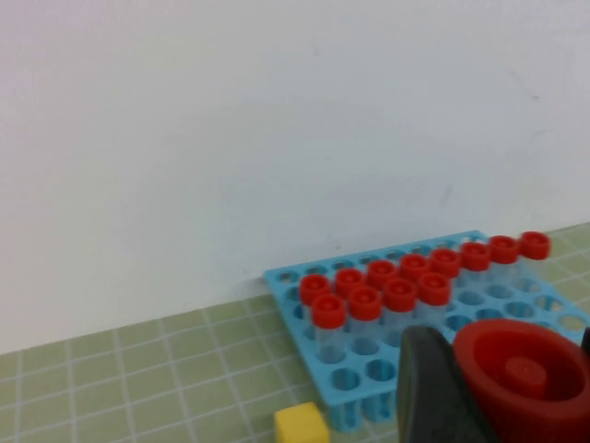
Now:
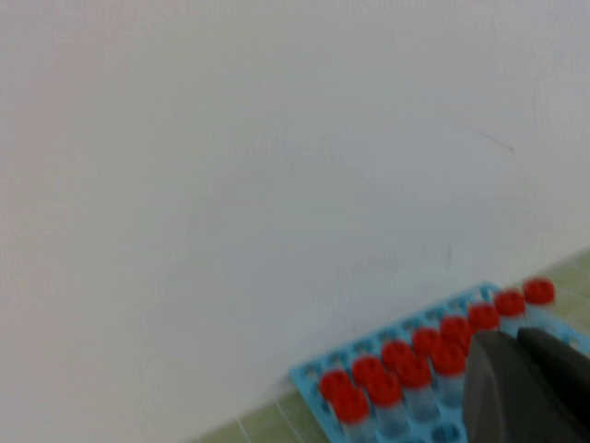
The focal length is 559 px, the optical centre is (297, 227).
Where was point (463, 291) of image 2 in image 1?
[451, 235]
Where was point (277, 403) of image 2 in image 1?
[243, 303]
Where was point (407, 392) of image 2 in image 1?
[386, 313]
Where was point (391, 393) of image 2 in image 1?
[371, 308]
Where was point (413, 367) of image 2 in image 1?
[398, 288]
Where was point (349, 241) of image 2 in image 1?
[356, 157]
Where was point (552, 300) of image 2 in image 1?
[547, 258]
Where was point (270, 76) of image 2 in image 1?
out of view
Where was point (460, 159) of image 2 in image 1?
[488, 99]
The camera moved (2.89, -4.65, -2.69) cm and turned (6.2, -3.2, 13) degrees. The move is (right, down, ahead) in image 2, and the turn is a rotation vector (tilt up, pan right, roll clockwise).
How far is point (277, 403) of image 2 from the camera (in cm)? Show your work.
Same point in image 1: (243, 303)
Lens distortion: small
Without the rotation = (243, 303) rotated by (-6.2, 3.2, -13) degrees = (299, 372)
Parallax in y = 372 - 403 = -31 px
Pixels from centre = 372 - 227 = 145 px
Depth = (focal length × move down - pixels from centre × move ahead) / parallax = (559 × (-4.65) - 145 × (-2.69)) / (-31) = (-2599.35 - (-390.05)) / (-31) = -2209.3 / (-31) = 71.3 cm
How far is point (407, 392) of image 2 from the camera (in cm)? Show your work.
Same point in image 1: (386, 313)
Lens distortion: small
Without the rotation = (386, 313) rotated by (-6.2, 3.2, -13) degrees = (445, 350)
Parallax in y = 350 - 392 = -42 px
Pixels from centre = 350 - 227 = 123 px
Depth = (focal length × move down - pixels from centre × move ahead) / parallax = (559 × (-4.65) - 123 × (-2.69)) / (-42) = (-2599.35 - (-330.87)) / (-42) = -2268.48 / (-42) = 54.0 cm
